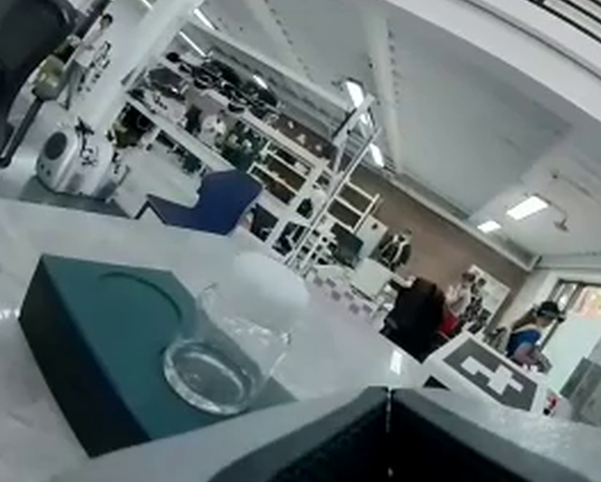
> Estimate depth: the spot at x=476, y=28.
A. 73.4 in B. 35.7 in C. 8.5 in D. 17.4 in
A
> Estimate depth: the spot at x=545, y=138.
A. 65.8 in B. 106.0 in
B
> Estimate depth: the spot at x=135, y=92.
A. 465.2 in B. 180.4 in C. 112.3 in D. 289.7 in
C
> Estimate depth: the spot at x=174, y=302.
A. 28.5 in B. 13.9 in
B
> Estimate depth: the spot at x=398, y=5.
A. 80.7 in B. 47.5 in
A
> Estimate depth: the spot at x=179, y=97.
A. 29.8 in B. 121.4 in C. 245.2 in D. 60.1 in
B
